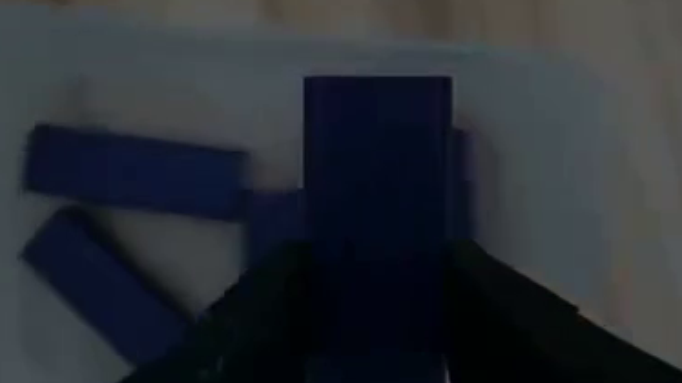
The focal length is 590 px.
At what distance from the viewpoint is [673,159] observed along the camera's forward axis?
0.661 ft

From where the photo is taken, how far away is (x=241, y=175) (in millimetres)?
198

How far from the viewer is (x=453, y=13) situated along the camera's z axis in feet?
0.676

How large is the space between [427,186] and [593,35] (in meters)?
0.139

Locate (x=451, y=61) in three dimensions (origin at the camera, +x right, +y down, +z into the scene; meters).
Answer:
(0.038, -0.046, 0.206)

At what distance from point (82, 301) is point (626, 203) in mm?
187

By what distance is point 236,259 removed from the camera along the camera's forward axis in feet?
0.686

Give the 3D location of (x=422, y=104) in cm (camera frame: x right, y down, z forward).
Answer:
(1.3, -1.4, 9.5)

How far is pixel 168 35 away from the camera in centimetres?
21.3

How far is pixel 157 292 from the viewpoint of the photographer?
203 millimetres

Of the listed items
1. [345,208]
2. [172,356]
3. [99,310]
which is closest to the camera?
[172,356]

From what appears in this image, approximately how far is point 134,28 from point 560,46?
0.502 feet

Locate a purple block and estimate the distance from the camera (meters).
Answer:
(378, 177), 0.097 meters

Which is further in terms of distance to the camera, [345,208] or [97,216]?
[97,216]

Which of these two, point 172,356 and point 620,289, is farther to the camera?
point 620,289

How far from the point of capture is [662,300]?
202 mm

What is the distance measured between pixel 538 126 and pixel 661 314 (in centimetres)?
7.4

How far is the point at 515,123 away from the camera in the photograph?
0.205 metres
